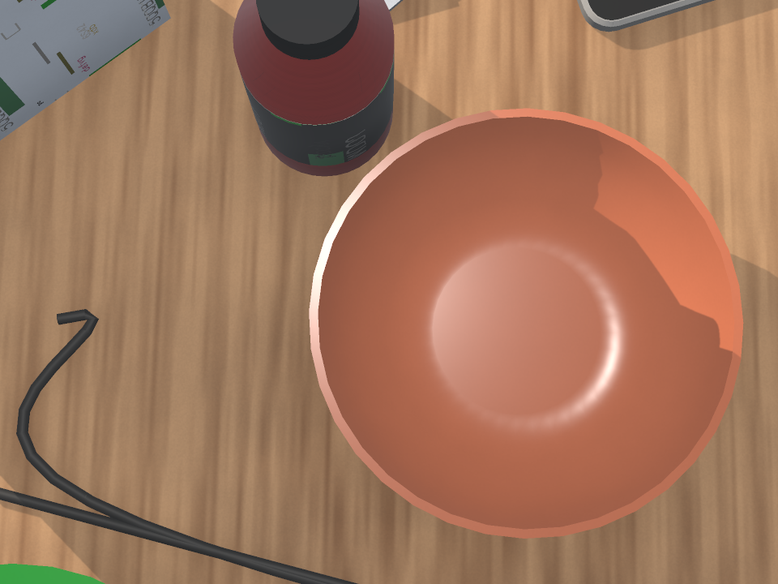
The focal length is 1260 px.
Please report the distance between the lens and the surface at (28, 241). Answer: approx. 46.5 cm
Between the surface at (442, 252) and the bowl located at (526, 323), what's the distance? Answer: approx. 4.0 cm
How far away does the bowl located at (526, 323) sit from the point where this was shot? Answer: approx. 45.7 cm
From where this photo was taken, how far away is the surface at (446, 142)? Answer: approx. 43.9 cm
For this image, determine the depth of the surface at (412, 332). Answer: approx. 45.6 cm
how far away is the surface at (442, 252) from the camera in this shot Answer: approx. 46.1 cm
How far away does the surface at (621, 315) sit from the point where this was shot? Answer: approx. 45.7 cm
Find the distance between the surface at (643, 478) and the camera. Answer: approx. 42.2 cm
